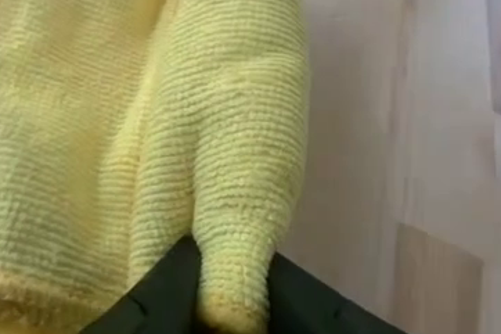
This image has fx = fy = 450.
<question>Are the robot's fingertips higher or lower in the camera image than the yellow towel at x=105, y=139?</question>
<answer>lower</answer>
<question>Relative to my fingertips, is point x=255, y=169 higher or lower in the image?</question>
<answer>higher</answer>
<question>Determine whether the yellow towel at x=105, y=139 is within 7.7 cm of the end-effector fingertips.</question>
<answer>yes</answer>
